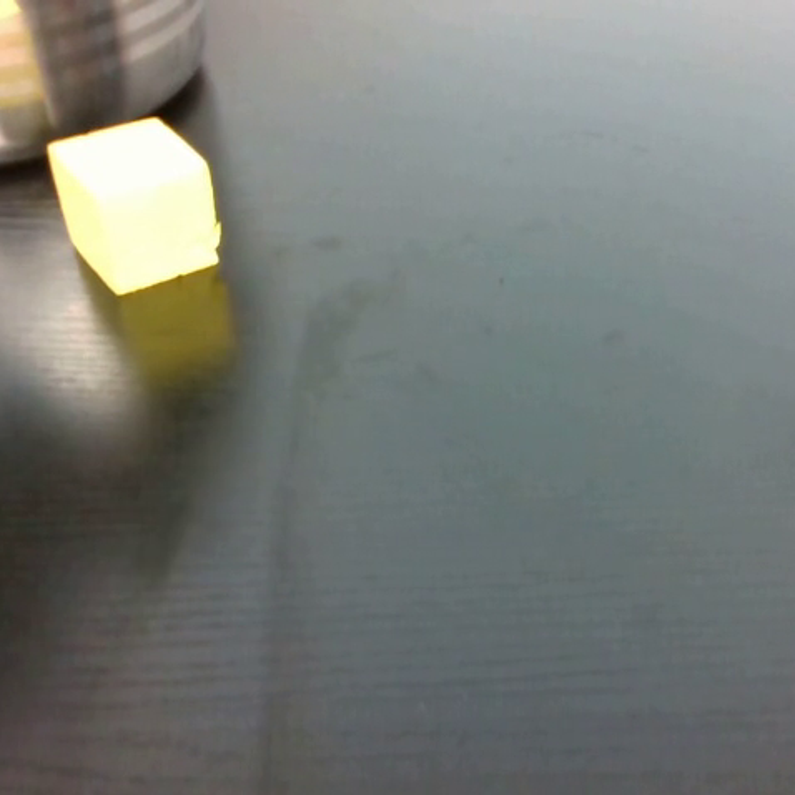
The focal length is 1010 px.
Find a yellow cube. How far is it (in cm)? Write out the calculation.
Pixel: (133, 187)
Endpoints: (119, 127), (158, 282)
Apparent span = √((158 - 119)² + (282 - 127)²) = 160 px
True span ≈ 5.1 cm
Depth = focal length × true span / apparent span = 1010 × 5.1 / 160 = 32.2 cm
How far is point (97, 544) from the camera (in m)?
0.26
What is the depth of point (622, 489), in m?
0.28
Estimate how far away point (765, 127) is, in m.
0.43
